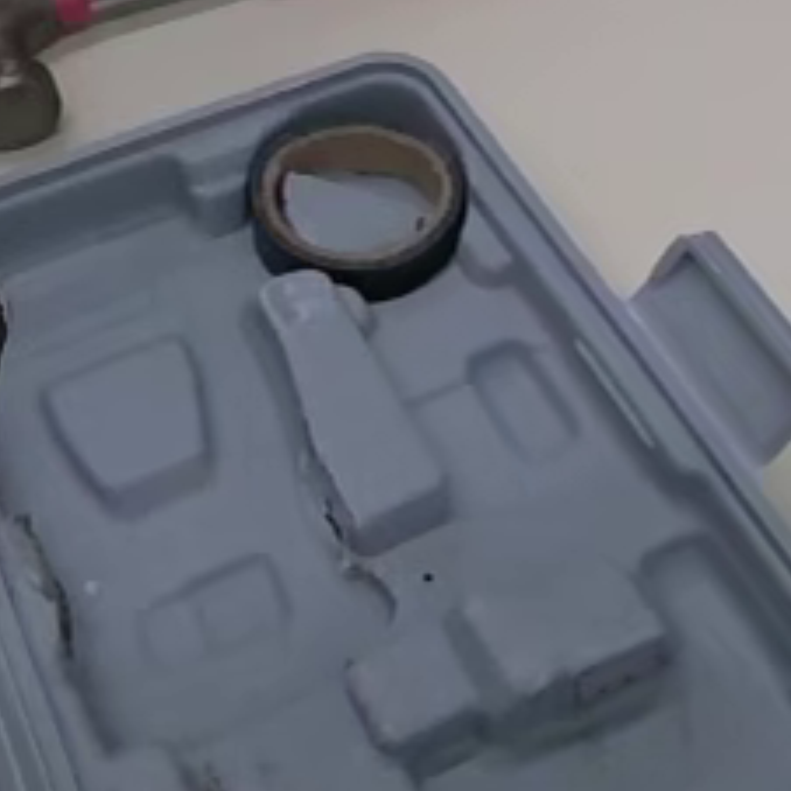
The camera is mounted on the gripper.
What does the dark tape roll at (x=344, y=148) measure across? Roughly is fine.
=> Roughly 0.04m
